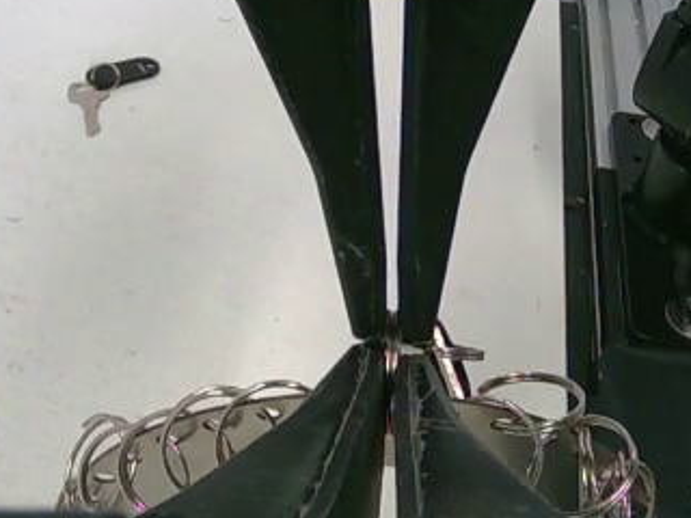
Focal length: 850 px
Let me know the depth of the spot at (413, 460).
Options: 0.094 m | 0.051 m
0.094 m
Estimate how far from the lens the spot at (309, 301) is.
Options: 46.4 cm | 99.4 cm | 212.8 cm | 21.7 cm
46.4 cm
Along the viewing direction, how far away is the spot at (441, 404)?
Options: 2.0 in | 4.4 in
4.4 in
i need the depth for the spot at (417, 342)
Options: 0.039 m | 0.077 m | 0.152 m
0.152 m
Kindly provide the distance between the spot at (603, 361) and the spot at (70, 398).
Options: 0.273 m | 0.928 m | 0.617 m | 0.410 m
0.273 m
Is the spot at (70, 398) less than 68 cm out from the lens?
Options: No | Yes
Yes
